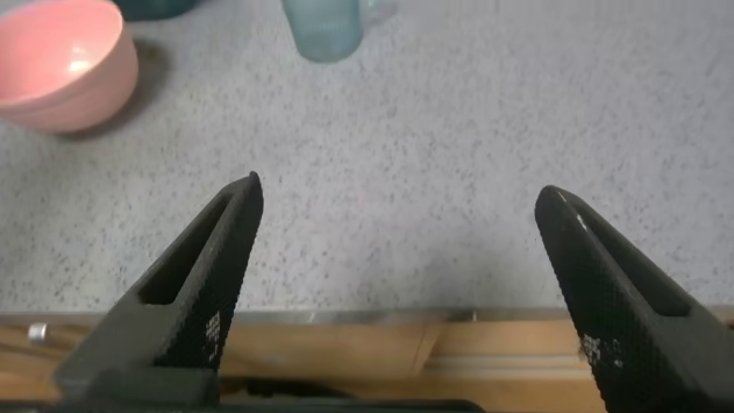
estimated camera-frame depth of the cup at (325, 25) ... 37 cm.
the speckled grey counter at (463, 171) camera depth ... 32 cm.
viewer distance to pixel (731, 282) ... 26 cm.
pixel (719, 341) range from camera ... 7 cm.
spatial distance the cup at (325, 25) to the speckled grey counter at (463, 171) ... 20 cm.
